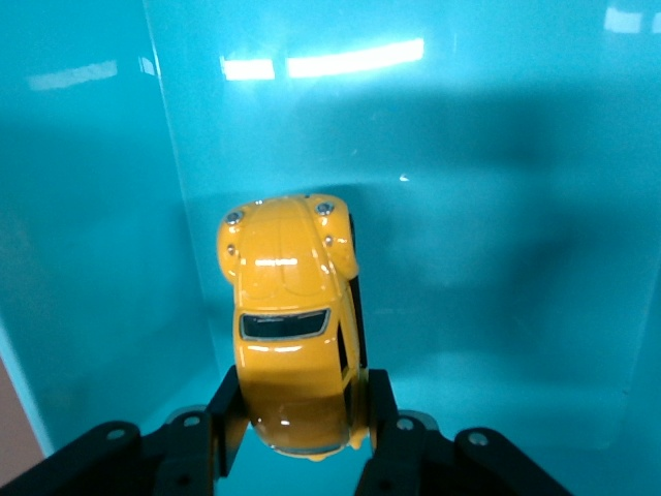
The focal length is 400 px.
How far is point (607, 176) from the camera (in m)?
0.166
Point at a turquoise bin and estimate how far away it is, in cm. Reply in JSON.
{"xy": [485, 133], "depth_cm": 16.8}
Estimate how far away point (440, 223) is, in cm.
18.4
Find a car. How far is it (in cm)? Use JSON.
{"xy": [285, 247], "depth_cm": 12.7}
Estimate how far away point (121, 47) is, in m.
0.156
